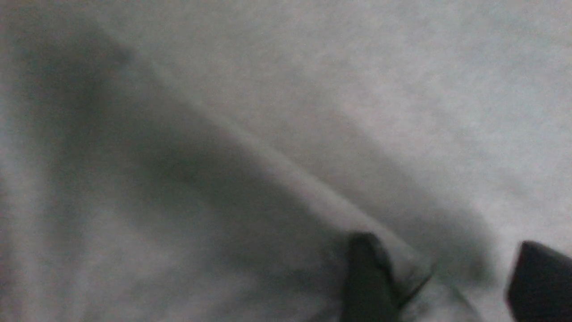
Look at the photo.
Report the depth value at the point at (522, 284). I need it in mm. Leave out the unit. 105
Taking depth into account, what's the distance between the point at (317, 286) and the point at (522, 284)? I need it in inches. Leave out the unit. 2.1
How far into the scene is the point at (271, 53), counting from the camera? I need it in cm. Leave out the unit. 10.2
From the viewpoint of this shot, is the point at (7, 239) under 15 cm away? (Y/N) Y
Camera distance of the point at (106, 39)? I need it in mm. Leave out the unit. 94
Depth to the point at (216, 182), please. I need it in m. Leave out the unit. 0.102
